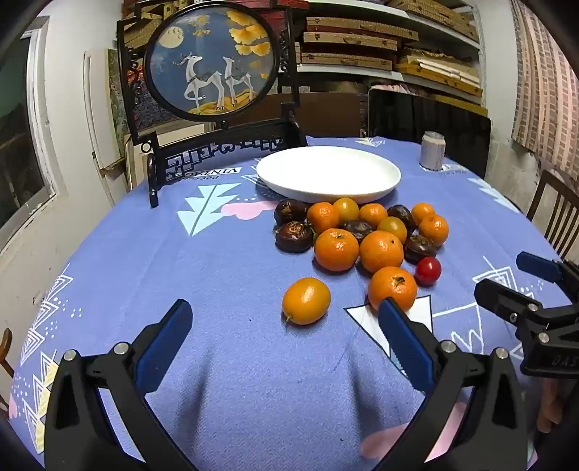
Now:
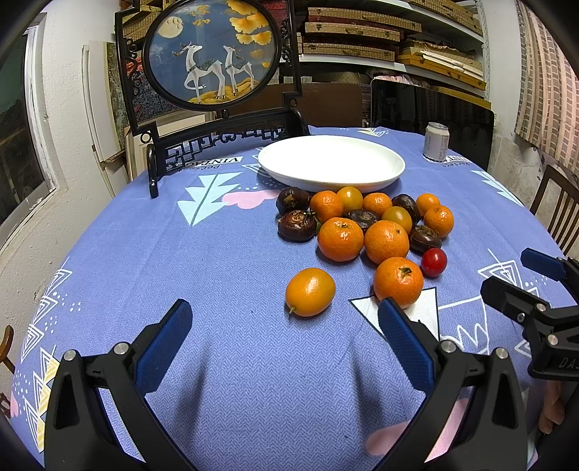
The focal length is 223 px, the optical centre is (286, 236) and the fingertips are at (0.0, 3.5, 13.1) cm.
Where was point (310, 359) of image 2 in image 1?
[306, 364]
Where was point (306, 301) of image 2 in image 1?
[302, 310]
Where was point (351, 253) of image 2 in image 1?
[347, 262]
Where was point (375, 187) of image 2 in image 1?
[371, 198]
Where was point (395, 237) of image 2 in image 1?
[390, 247]
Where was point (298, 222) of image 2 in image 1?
[295, 233]
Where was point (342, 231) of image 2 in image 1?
[337, 242]
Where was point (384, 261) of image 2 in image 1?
[379, 270]
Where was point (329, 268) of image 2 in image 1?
[325, 277]
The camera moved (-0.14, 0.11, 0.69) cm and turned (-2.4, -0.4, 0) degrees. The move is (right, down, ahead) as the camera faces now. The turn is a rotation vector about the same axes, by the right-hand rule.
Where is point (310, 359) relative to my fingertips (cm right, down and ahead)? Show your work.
Match in image 1: (306, 364)
Lens distortion: too large to triangulate
Depth: about 14.3 cm
Right of the camera: about 1.7 cm
Down from the camera: about 8.8 cm
Offset = (right, down, depth) - fingertips = (1.7, 8.8, 14.3) - (0.0, 3.5, 13.1) = (1.7, 5.3, 1.2) cm
Is that point where the fingertips would close? no
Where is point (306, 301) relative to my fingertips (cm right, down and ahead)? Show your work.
Match in image 1: (302, 310)
Lens distortion: small
Corrected for the turn = (302, 310) rotated by (2.4, 0.4, 0) degrees = (303, 300)
Disparity in x = 303 - 306 = -3 px, too small to triangulate
Depth: about 15.7 cm
Right of the camera = (x - centre x) * depth / focal length = (306 - 286) * 15.7 / 223 = 1.4 cm
Down from the camera = (y - centre y) * depth / focal length = (301 - 236) * 15.7 / 223 = 4.6 cm
Offset = (right, down, depth) - fingertips = (1.4, 4.6, 15.7) - (0.0, 3.5, 13.1) = (1.4, 1.1, 2.6) cm
Is that point where the fingertips would close? no
